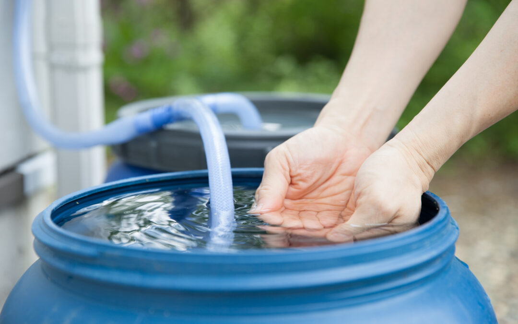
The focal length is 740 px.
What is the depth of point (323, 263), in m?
0.702
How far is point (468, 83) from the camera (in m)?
0.900
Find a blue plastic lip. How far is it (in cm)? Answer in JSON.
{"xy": [200, 252], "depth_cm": 75.0}
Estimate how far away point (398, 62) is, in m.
1.072
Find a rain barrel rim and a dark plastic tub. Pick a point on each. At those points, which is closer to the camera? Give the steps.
Rain barrel rim: pixel (243, 264), depth ≈ 69.5 cm
Dark plastic tub: pixel (239, 140), depth ≈ 116.8 cm
Depths: 69.5 < 116.8
Answer: rain barrel rim
